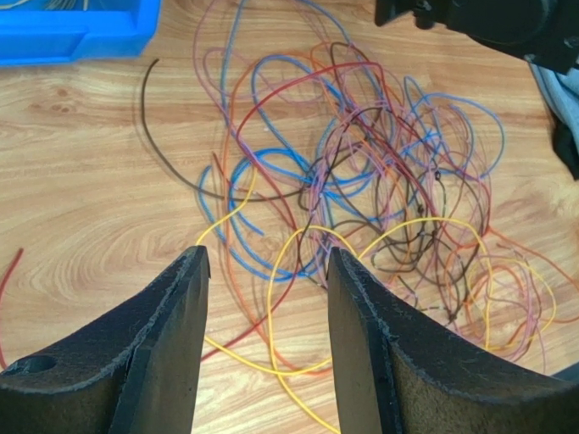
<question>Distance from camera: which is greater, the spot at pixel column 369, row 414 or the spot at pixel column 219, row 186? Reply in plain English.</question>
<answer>Between the spot at pixel column 219, row 186 and the spot at pixel column 369, row 414, the one that lies farther from the camera is the spot at pixel column 219, row 186.</answer>
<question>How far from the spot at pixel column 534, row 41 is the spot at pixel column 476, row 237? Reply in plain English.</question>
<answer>The segment joining the spot at pixel column 476, row 237 and the spot at pixel column 534, row 41 has a length of 29.7 centimeters.</answer>
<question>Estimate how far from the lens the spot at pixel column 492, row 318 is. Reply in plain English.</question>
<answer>The camera sees the spot at pixel column 492, row 318 at a depth of 50.0 centimeters.</answer>
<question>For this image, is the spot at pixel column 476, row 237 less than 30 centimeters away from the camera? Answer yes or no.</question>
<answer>No.</answer>
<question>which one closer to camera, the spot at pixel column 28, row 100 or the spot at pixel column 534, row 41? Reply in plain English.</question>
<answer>From the camera's viewpoint, the closer of the spot at pixel column 28, row 100 and the spot at pixel column 534, row 41 is the spot at pixel column 534, row 41.</answer>
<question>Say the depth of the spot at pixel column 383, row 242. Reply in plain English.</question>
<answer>The spot at pixel column 383, row 242 sits 44.7 centimeters from the camera.</answer>
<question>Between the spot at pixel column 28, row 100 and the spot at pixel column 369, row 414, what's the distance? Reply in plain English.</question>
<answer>The distance separating the spot at pixel column 28, row 100 and the spot at pixel column 369, row 414 is roughly 30.5 centimeters.</answer>
